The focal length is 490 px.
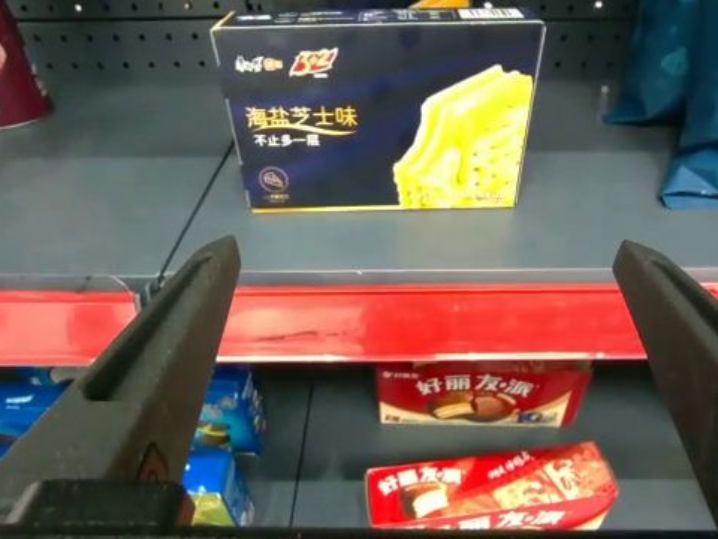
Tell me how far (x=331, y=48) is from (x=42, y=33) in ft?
1.259

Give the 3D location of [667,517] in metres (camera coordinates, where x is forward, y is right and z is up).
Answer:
(0.528, 0.354, -0.284)

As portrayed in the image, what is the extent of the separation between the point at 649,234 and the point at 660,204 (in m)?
0.039

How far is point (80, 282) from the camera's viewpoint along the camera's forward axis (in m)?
0.266

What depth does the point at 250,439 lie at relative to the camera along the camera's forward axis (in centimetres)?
61.1

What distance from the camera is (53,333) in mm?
270

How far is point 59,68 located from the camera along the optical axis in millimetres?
505

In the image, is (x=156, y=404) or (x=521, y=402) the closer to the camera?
(x=156, y=404)

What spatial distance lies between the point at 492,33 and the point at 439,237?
0.112 m

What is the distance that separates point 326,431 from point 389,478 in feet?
0.587

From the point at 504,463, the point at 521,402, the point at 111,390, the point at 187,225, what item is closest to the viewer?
the point at 111,390

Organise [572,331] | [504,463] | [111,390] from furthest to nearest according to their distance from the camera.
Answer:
[504,463] > [572,331] > [111,390]

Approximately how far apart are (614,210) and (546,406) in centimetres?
38.6

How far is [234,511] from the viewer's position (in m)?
0.508

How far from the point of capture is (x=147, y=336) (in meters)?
0.090

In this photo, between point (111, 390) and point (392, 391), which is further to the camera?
point (392, 391)

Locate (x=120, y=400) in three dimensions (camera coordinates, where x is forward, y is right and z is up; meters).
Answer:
(0.077, -0.036, -0.020)

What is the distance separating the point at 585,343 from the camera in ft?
0.827

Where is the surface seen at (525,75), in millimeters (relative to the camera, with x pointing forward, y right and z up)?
(258, 91, 106)

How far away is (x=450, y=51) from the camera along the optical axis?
0.256 m

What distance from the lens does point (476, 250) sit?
26.5cm

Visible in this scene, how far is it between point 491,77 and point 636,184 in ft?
0.427

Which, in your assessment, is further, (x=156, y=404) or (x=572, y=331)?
(x=572, y=331)
